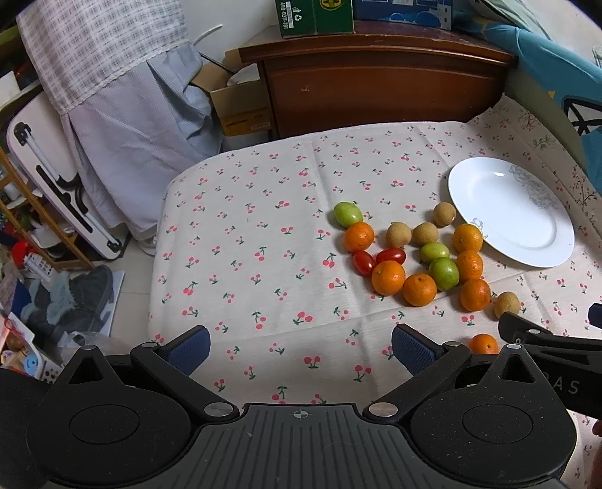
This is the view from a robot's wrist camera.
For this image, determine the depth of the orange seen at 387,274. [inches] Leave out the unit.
10
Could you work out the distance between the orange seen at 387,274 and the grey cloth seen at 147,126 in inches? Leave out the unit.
22
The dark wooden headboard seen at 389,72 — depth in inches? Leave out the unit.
15
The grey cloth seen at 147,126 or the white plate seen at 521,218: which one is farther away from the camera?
grey cloth
